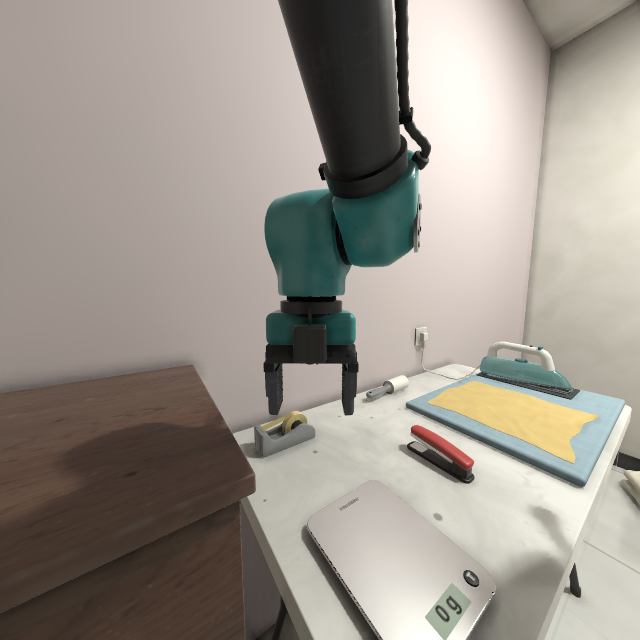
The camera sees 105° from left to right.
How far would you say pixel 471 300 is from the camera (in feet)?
4.641

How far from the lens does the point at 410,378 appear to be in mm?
1106

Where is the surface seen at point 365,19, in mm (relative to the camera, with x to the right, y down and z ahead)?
(21, -139, 113)

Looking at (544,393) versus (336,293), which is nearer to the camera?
(336,293)

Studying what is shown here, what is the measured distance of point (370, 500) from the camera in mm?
440

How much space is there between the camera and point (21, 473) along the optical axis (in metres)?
0.245

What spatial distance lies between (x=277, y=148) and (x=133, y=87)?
322 millimetres

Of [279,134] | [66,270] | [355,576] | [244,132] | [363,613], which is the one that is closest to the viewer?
[363,613]

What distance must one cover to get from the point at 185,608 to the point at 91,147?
730 mm

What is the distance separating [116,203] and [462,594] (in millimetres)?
857

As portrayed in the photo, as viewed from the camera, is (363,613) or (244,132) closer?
(363,613)

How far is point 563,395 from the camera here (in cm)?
86.1

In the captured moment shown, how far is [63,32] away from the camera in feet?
1.457

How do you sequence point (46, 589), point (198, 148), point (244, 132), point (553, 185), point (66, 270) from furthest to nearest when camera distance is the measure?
point (553, 185) > point (244, 132) > point (198, 148) > point (66, 270) > point (46, 589)

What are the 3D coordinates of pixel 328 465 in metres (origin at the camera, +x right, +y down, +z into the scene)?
(0.019, 0.329, 0.554)

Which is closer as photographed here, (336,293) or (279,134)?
(336,293)

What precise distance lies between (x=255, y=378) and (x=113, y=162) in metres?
0.585

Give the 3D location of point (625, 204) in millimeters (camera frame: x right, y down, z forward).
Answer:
(1869, -707, 1499)

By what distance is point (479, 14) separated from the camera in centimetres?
118.3

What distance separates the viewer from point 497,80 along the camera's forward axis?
134.1 cm

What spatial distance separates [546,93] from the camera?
1751mm

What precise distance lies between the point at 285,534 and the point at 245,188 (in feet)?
2.470

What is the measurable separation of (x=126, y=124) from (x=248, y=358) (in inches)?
22.86
